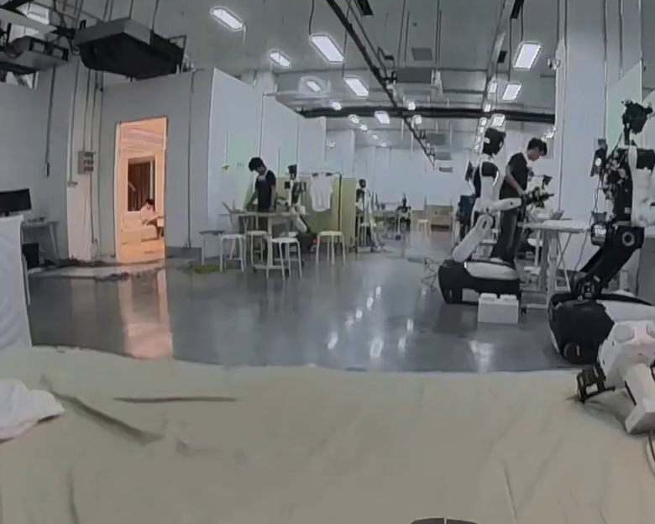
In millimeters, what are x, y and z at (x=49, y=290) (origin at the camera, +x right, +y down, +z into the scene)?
(-3244, 240, 5044)

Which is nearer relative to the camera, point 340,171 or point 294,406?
point 294,406

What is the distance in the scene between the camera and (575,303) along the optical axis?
2.323 meters

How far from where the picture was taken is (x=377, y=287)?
4687 millimetres

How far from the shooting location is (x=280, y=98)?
762.1 centimetres

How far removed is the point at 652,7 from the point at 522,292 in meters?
4.899

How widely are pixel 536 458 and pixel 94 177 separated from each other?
8036 millimetres

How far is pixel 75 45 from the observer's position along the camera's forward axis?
595.6cm

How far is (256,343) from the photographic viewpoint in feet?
9.801

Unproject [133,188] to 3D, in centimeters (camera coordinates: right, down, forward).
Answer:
(-318.1, -121.2, 744.4)

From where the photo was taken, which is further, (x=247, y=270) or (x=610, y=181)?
(x=247, y=270)

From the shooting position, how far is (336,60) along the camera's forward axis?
7288mm

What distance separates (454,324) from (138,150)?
6.119 m

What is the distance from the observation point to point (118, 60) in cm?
647.0

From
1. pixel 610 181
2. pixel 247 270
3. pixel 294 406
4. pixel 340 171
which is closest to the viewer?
pixel 294 406

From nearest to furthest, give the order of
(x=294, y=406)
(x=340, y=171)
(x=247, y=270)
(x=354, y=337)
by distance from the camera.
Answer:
1. (x=294, y=406)
2. (x=354, y=337)
3. (x=247, y=270)
4. (x=340, y=171)

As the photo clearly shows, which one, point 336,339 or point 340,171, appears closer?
point 336,339

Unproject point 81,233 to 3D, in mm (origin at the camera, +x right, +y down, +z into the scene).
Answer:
(-3896, -523, 7016)

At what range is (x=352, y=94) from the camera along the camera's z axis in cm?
742.1

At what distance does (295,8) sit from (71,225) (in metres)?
4.670

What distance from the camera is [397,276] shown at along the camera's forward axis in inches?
204.36

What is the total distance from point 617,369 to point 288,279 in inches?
180.01

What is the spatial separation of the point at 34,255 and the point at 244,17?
4.757 meters
